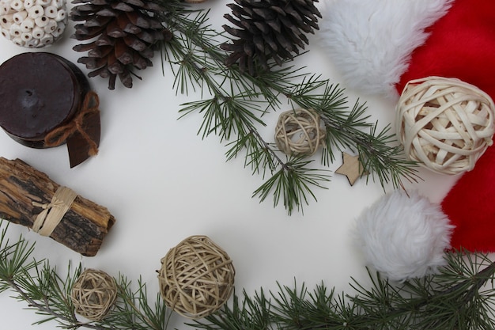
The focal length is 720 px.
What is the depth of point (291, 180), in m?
0.521
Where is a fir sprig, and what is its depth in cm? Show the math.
Pixel: (266, 95)
Edge pixels: (161, 45), (401, 185)
Span in the image = sqrt((401 - 161)^2 + (185 - 45)^2) = 278 px
Real span ≈ 20.6 cm
Distance = focal length * real span / span in the image = 720 * 20.6 / 278 = 53.4 cm
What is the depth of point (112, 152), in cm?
55.0
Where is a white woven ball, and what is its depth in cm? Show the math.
Pixel: (444, 123)
Edge pixels: (402, 94), (484, 150)
Span in the image = sqrt((484 - 402)^2 + (150 - 94)^2) = 99 px
Real span ≈ 6.8 cm
Distance = focal length * real span / span in the image = 720 * 6.8 / 99 = 49.5 cm
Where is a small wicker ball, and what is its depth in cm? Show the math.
Pixel: (196, 277)
Edge pixels: (187, 317), (205, 236)
Span in the image = sqrt((205 - 187)^2 + (317 - 236)^2) = 83 px
Real span ≈ 5.7 cm
Distance = focal length * real span / span in the image = 720 * 5.7 / 83 = 49.4 cm
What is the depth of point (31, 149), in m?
0.552
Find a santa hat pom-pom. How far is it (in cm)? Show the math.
Pixel: (404, 236)
Edge pixels: (357, 225), (449, 245)
Span in the image = sqrt((449 - 357)^2 + (245 - 225)^2) = 94 px
Real span ≈ 6.8 cm
Distance = focal length * real span / span in the image = 720 * 6.8 / 94 = 52.1 cm
